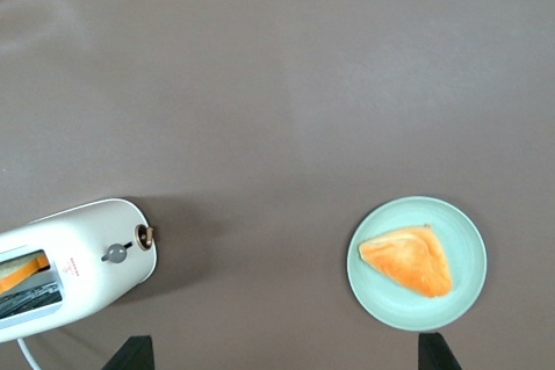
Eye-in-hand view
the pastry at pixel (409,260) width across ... 9.1 cm.
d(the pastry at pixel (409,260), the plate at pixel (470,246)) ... 10.1 cm.
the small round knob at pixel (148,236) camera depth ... 64.5 cm.
